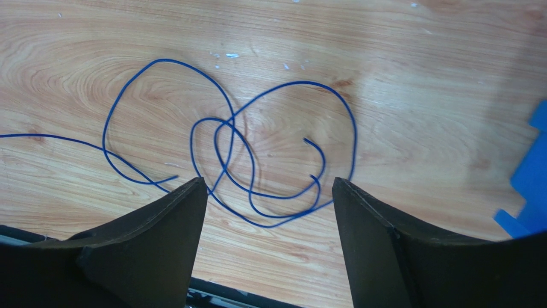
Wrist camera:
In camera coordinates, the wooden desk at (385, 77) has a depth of 176 mm.
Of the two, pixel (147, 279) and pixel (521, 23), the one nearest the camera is pixel (147, 279).
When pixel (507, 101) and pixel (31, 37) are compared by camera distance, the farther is pixel (31, 37).
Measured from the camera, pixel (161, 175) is 235 mm away.
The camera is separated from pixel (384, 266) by 83 mm.
